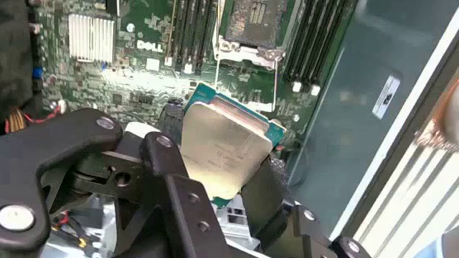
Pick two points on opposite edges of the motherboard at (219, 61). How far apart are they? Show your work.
Actual size ≈ 32.2 cm
Edge pixels: (34, 61), (333, 61)
Size in the image = 333 − 34 = 299 px
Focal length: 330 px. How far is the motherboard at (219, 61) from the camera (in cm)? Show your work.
Depth = focal length × actual size ÷ size in the image = 330 × 32.2 ÷ 299 = 35.5 cm
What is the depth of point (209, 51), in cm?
34.1
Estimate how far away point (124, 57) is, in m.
0.35
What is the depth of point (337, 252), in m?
0.11
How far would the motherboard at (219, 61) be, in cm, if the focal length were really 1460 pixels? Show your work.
Depth = focal length × actual size ÷ size in the image = 1460 × 32.2 ÷ 299 = 157.2 cm
